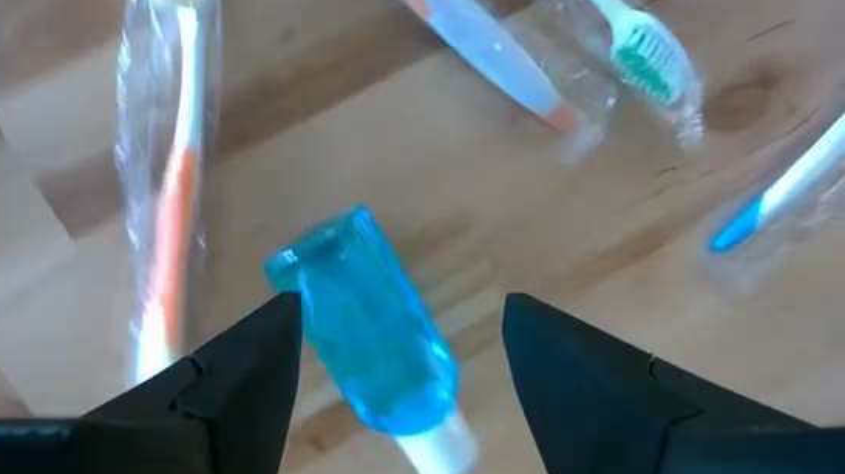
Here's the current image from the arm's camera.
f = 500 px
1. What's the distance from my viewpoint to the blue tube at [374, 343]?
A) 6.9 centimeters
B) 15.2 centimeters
B
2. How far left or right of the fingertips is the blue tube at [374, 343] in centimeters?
left 0.4 centimeters
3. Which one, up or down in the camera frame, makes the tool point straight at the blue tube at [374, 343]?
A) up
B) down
B
